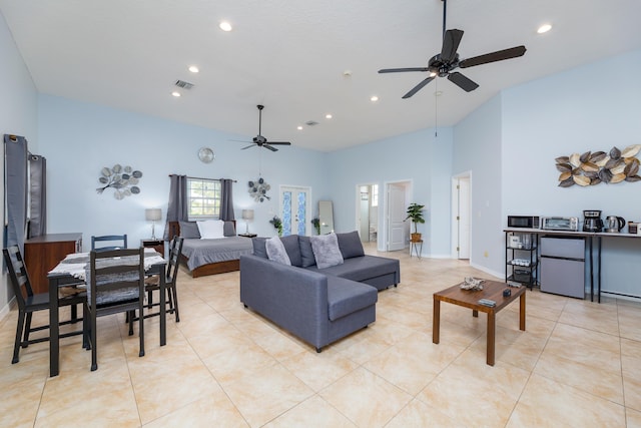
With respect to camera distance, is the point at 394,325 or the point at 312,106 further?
the point at 312,106

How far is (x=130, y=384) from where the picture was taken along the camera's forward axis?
198 centimetres

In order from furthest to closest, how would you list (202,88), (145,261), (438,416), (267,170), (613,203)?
(267,170), (202,88), (613,203), (145,261), (438,416)

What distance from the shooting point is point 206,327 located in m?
2.93

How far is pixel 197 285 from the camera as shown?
454 centimetres

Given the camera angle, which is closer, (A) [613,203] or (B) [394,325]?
(B) [394,325]

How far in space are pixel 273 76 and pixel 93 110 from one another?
4.03m

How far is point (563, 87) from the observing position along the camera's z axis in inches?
163

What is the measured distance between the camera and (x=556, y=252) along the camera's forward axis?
3955 mm

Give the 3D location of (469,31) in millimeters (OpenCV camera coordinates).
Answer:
(1732, -2122, 3164)

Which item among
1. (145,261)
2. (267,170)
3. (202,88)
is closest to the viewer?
(145,261)

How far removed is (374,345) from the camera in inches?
100

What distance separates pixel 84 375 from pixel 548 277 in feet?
18.2

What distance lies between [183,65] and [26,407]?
13.2ft

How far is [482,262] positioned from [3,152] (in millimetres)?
7513

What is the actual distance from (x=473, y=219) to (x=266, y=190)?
546 centimetres

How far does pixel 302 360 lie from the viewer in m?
2.31

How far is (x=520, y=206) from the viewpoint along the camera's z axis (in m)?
4.60

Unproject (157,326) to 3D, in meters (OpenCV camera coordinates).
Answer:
(-1.77, 1.22, 2.96)

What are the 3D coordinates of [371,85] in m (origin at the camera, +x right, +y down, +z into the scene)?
(0.85, -2.14, 4.54)

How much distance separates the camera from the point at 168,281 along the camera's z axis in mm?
3145

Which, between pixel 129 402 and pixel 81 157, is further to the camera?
pixel 81 157

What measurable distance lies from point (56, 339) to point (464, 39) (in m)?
5.03
